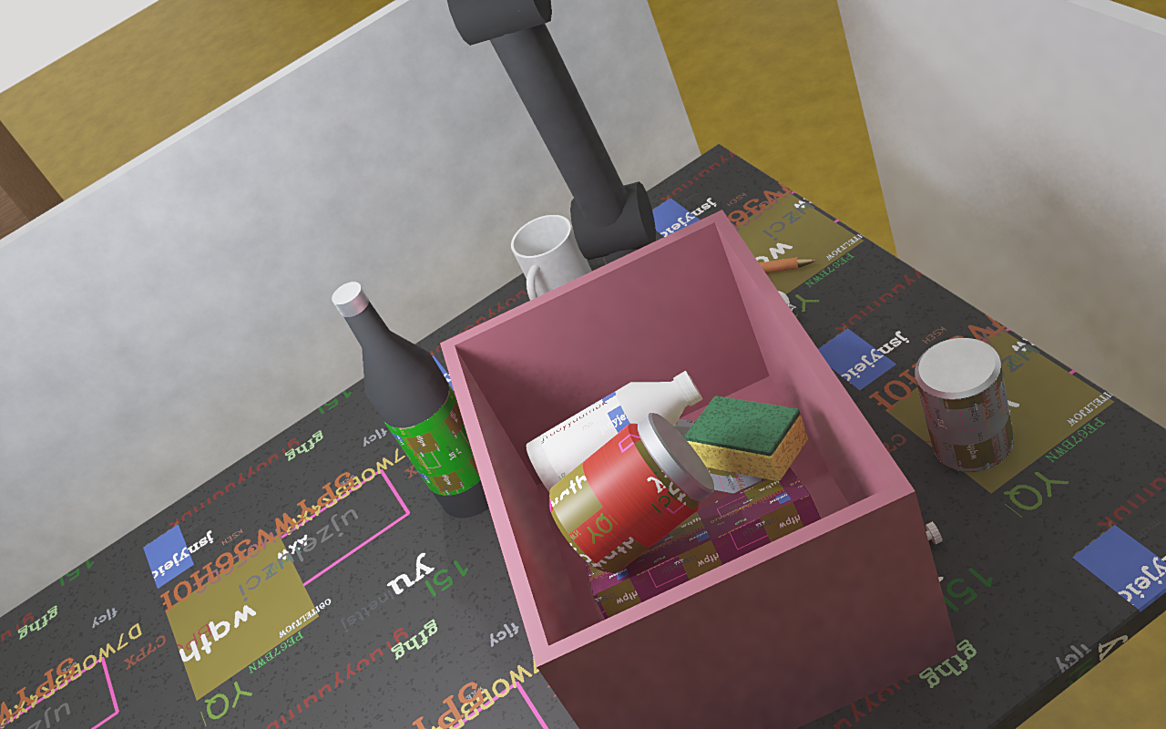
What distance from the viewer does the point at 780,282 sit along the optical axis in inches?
56.40

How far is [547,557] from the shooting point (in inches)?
45.01

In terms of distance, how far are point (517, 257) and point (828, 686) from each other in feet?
2.232

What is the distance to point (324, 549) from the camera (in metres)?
1.387

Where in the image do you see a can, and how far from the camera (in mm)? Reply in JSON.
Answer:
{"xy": [965, 404], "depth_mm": 1093}

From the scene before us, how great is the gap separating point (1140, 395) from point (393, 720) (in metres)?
1.012

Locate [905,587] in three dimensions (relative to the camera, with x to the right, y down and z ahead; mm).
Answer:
(249, 172, 964)

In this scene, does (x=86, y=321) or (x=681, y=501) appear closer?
(x=681, y=501)

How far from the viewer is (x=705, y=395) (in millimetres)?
1324

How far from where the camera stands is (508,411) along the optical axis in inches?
49.82

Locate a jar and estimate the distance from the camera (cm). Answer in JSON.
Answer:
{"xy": [629, 493], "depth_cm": 96.8}

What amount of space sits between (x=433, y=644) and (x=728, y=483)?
1.139 feet

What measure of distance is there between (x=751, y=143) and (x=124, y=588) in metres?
2.007

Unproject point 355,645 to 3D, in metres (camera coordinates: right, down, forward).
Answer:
(-0.231, 0.286, 1.274)

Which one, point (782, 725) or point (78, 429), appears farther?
point (78, 429)

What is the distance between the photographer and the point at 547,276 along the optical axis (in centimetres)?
150.3

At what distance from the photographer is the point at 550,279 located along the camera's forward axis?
1.506 m

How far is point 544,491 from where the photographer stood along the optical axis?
4.358 feet

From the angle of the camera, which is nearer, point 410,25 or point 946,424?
point 946,424
